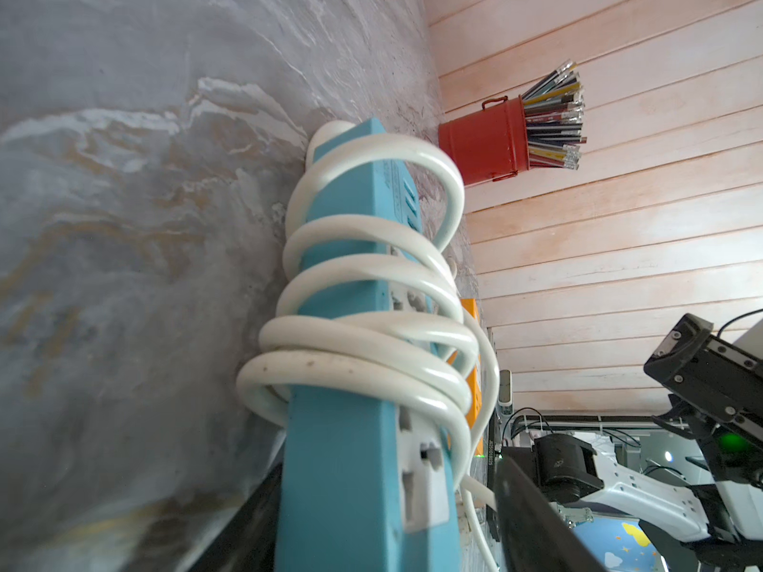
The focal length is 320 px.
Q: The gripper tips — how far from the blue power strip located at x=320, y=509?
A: About 3.3 centimetres from the blue power strip located at x=320, y=509.
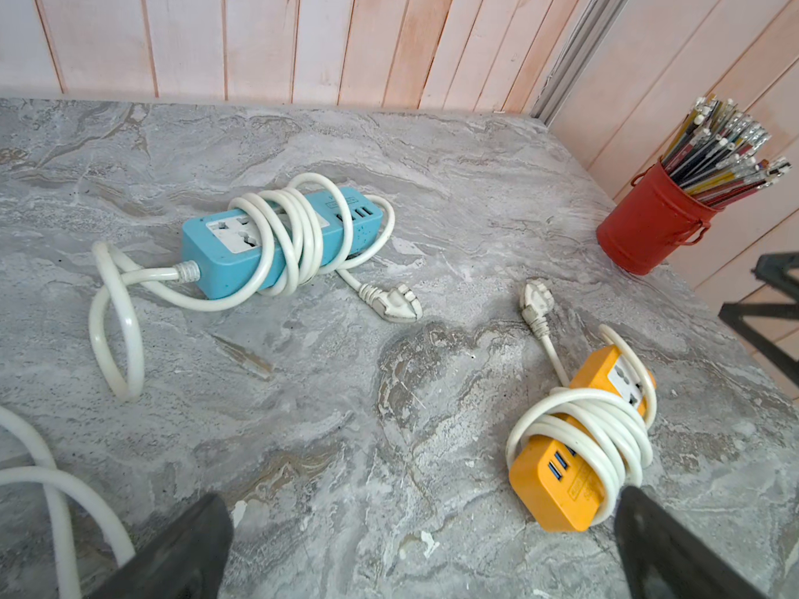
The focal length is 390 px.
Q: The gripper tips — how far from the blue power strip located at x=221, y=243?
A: About 21.4 centimetres from the blue power strip located at x=221, y=243.
